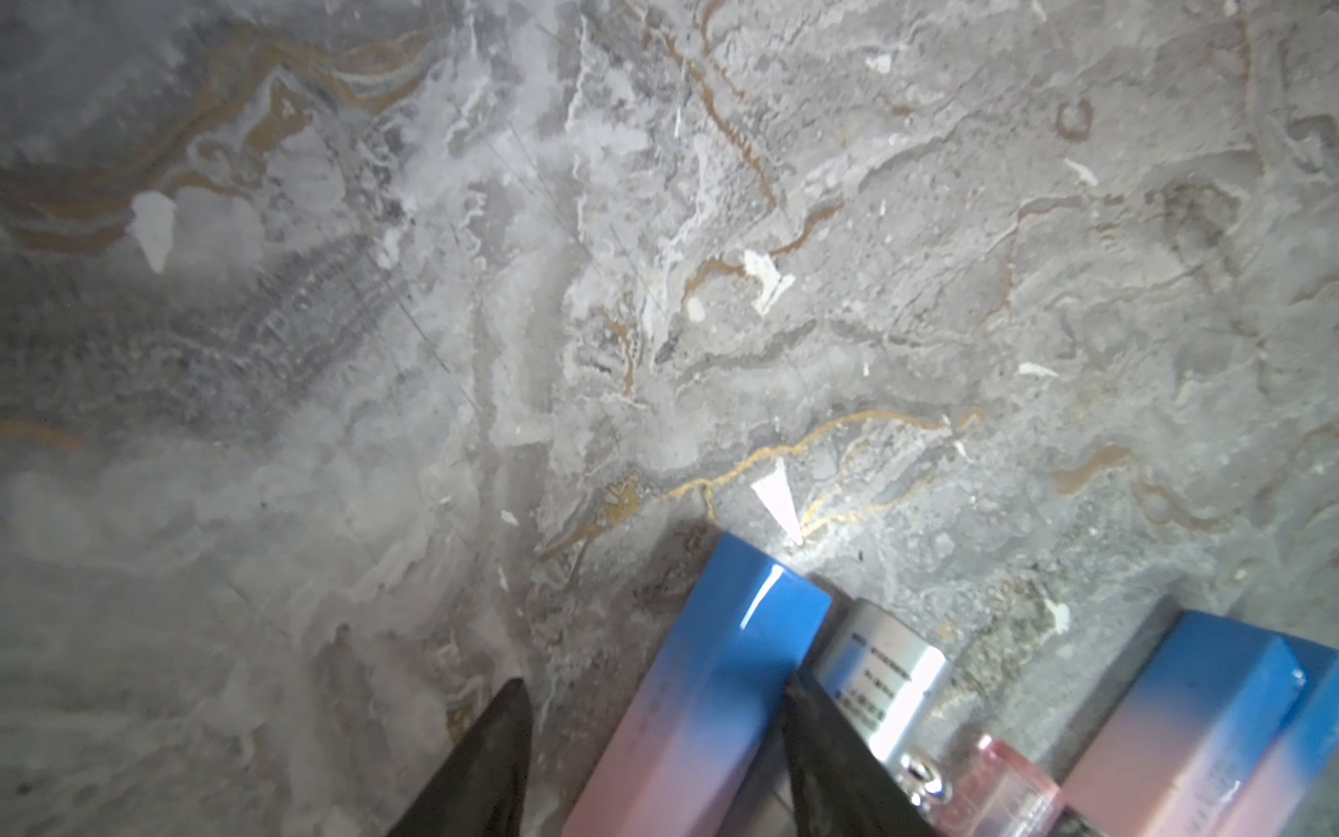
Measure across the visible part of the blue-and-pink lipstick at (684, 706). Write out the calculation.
Real size ≈ 2.5 cm
Endpoints: (642, 683), (757, 746)
Apparent size = sqrt((757 - 642)^2 + (746 - 683)^2) = 131 px
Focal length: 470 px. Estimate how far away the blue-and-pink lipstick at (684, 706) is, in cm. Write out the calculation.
Distance = focal length * real size / apparent size = 470 * 2.5 / 131 = 9.0 cm
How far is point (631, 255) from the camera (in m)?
0.101
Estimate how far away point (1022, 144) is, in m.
0.125
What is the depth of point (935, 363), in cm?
11.9
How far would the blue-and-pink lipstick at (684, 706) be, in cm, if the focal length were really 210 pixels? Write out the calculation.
Distance = focal length * real size / apparent size = 210 * 2.5 / 131 = 4.0 cm
